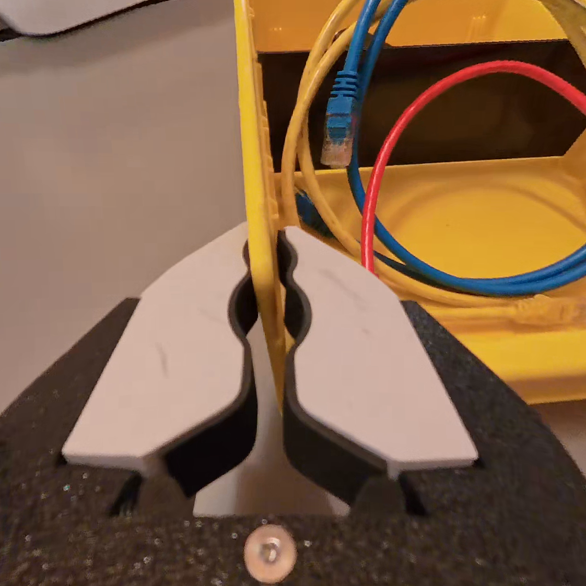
Query: Work out whether the black divider at (478, 110) or the spot at (15, 22) is the more distant one.
Result: The spot at (15, 22).
Query: Could you estimate how far the spot at (458, 374) is from the camera?
Result: 7.9 cm.
Query: depth of the spot at (414, 349)
Result: 8.4 cm.
